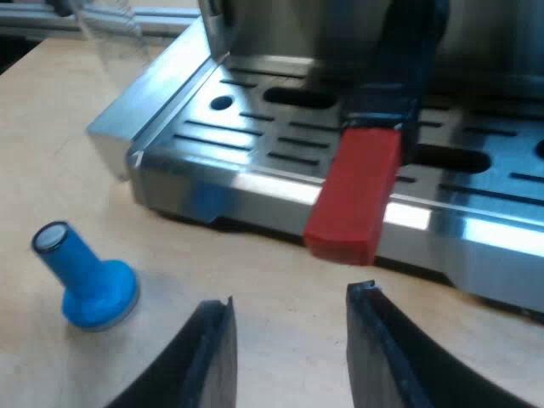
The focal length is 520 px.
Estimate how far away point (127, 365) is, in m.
0.318
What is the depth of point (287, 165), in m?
0.321
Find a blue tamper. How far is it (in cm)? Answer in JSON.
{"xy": [85, 280], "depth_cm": 32.2}
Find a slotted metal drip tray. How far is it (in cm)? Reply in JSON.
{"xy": [255, 144], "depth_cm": 34.0}
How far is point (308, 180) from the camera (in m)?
0.309
